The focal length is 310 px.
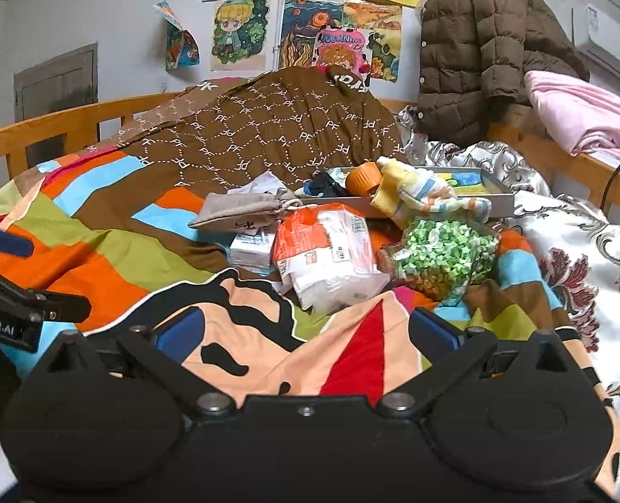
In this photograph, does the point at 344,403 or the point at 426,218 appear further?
the point at 426,218

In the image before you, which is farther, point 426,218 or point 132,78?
point 132,78

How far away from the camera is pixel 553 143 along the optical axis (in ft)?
1.464

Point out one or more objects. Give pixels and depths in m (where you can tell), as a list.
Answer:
- orange cap (362, 177)
- striped bedspread (113, 251)
- yellow striped sock (416, 192): 0.341 m

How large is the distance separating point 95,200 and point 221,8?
1268 millimetres

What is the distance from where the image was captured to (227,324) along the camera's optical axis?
26.7cm

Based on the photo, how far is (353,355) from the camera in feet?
0.799

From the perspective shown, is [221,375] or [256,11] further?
[256,11]

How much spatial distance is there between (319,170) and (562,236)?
1.769ft

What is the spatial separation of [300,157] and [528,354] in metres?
0.695

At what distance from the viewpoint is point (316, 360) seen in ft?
0.775

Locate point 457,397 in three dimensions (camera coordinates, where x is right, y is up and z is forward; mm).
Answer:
(31, -31, 56)

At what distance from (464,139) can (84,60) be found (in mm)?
2049

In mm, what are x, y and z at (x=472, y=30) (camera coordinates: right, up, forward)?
(471, 638, 642)

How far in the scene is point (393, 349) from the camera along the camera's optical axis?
24.9 centimetres

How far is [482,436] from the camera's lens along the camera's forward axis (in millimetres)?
44

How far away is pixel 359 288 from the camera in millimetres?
291

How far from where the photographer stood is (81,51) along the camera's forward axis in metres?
1.215
